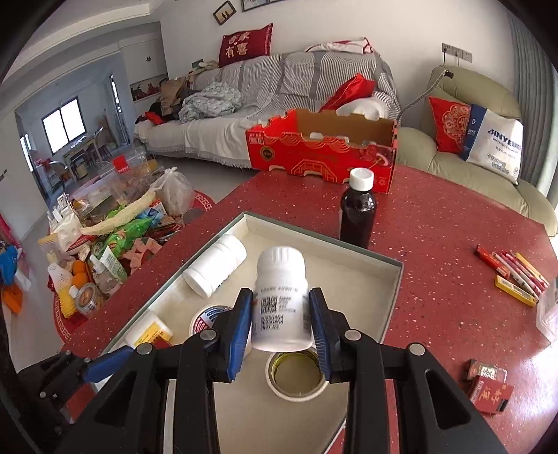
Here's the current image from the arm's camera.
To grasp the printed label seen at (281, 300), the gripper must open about 27 millimetres.
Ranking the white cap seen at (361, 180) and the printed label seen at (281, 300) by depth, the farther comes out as the white cap.
